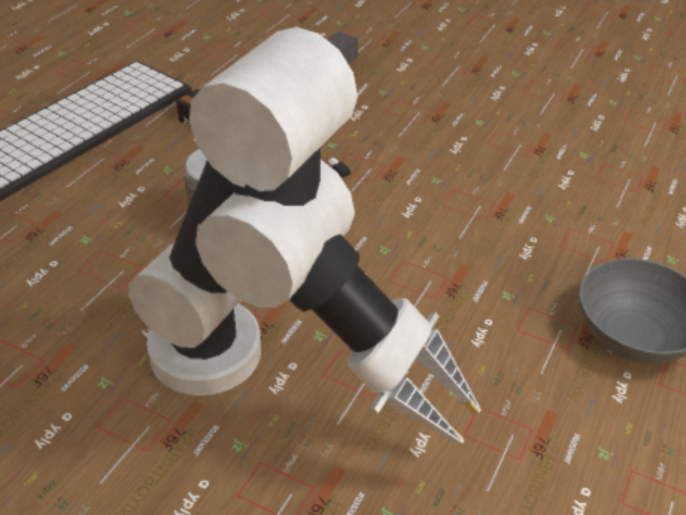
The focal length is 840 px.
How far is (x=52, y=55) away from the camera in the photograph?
4.987 ft

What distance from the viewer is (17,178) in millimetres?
1240

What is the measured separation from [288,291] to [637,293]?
567mm

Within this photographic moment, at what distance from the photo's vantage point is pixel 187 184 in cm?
111.3

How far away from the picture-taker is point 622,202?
49.44 inches

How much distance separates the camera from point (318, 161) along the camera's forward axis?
73.2 cm

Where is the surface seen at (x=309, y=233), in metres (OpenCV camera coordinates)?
(-0.028, -0.020, 0.722)

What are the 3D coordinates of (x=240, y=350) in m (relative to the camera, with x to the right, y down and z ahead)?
(-0.117, 0.107, 0.984)

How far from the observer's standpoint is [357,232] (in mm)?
1193

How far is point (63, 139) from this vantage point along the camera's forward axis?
1.314 m

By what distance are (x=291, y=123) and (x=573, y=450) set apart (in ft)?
1.679

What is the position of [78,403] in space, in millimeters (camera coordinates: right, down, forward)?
(-297, 165, 968)

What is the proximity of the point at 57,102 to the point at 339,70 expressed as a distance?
2.686 feet

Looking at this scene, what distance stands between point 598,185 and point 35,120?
2.892 ft

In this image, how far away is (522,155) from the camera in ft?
4.385

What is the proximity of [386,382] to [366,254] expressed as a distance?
0.393 m

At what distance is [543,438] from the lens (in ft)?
3.087
